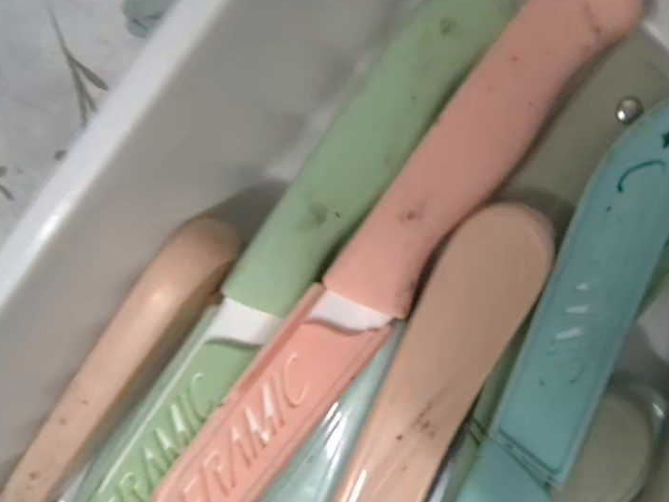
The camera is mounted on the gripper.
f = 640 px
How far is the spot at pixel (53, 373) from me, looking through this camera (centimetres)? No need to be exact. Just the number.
15
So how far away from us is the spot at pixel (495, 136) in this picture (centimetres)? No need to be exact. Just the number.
13
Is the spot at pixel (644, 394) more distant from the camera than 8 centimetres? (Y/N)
Y
